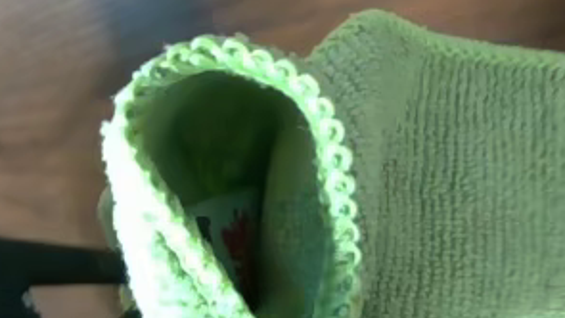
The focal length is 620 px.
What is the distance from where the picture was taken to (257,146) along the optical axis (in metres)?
0.097

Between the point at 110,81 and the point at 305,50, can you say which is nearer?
the point at 305,50

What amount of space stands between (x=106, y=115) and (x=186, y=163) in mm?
207

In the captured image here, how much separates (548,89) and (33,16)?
0.290m

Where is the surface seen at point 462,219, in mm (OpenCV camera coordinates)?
(32, 11, 113)

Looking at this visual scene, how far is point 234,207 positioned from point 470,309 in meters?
0.046

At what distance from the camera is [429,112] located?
116mm

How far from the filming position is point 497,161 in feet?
0.382

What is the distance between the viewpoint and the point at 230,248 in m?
0.095

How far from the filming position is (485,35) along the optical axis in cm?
17.8

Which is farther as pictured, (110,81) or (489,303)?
(110,81)

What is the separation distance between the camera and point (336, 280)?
75mm

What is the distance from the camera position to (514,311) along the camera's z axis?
0.113 meters

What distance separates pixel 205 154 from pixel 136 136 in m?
0.018

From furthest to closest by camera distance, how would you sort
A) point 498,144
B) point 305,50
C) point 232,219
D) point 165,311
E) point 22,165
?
point 22,165, point 305,50, point 498,144, point 232,219, point 165,311

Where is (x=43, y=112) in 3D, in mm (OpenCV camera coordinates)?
(-127, -25, 322)

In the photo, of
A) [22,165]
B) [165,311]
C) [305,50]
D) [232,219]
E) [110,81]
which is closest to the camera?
[165,311]

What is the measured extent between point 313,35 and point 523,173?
11.2 centimetres

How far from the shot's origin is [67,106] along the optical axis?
307 millimetres

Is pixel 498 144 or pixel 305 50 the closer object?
pixel 498 144

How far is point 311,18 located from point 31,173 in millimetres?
191

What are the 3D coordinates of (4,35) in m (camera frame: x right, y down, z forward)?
(-0.163, -0.073, 0.354)

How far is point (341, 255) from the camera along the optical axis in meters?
0.075
